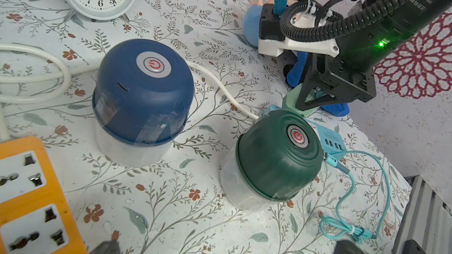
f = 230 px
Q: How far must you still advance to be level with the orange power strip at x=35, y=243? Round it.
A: about 2in
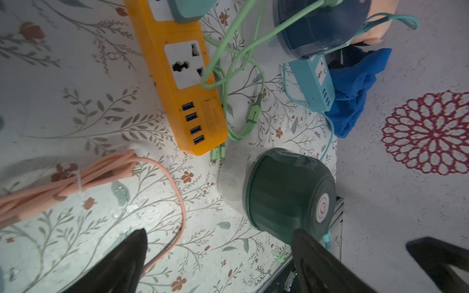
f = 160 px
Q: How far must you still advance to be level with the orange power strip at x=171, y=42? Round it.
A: about 3in
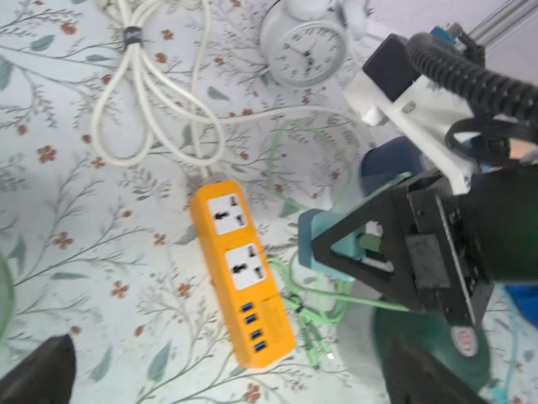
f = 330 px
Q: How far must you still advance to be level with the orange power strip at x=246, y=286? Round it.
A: about 6in
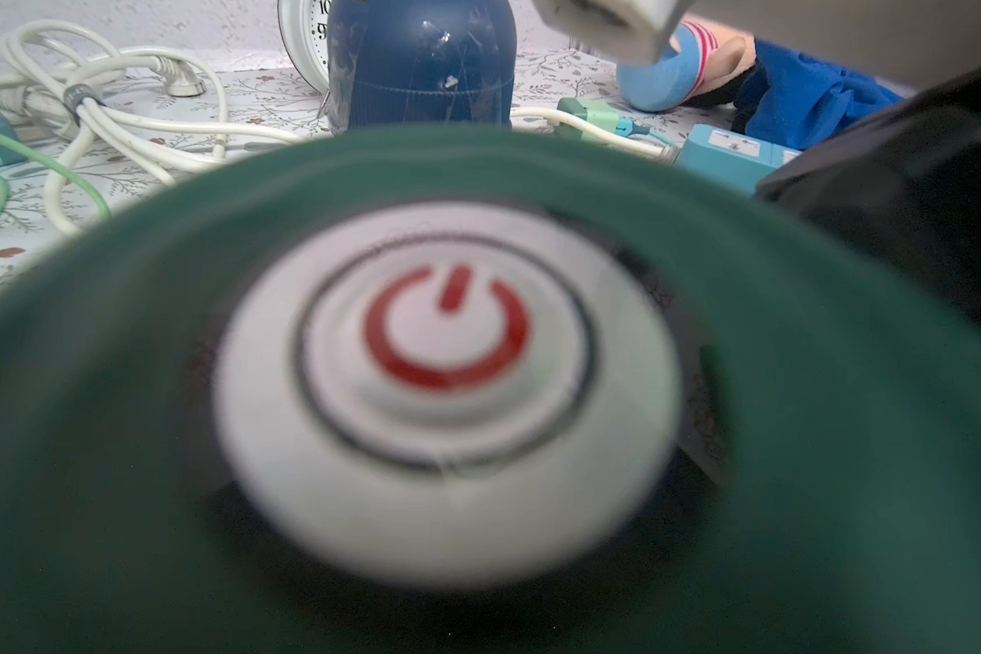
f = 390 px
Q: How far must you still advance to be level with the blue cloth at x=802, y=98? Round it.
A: about 11in
